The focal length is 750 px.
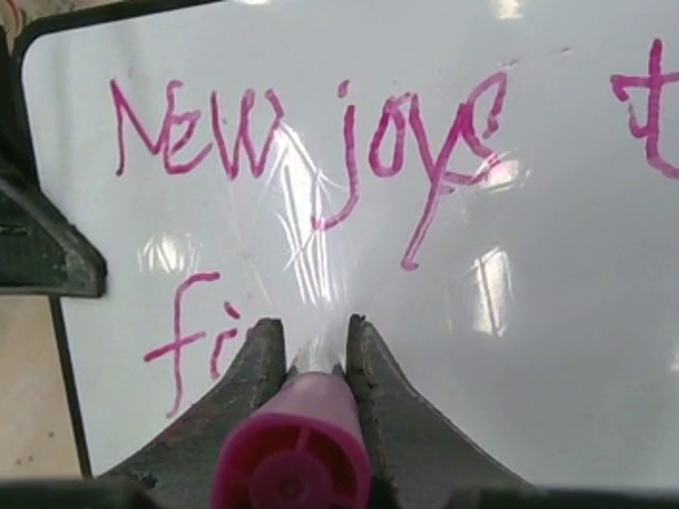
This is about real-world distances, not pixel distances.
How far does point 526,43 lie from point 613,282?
2.48 inches

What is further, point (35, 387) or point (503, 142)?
point (35, 387)

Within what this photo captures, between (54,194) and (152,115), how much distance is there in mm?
57

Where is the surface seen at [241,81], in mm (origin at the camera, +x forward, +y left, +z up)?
(222, 29, 52)

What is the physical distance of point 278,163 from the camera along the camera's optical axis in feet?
0.733

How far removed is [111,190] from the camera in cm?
25.8

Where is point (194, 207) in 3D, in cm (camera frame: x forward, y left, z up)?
(24.3, 4.7, 1.5)

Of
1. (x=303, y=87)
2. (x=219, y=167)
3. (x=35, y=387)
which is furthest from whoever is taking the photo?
(x=35, y=387)

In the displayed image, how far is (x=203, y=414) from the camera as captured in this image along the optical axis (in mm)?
97

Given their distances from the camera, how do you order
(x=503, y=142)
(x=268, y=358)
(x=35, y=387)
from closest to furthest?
(x=268, y=358) → (x=503, y=142) → (x=35, y=387)

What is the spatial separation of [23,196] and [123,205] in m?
0.039

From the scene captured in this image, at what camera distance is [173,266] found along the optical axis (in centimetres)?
25.3

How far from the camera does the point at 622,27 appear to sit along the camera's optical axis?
171 mm

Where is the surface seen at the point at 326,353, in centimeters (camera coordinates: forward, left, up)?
(22.9, 0.4, -3.0)

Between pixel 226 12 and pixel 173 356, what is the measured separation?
0.119m

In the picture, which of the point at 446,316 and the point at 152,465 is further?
the point at 446,316

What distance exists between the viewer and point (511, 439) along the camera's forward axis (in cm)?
20.9

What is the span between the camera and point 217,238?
241 mm

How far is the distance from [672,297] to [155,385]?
6.95 inches

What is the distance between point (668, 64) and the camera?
16.9 cm

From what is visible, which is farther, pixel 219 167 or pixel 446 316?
pixel 219 167

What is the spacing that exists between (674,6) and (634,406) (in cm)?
9.8

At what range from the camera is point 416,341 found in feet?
0.707
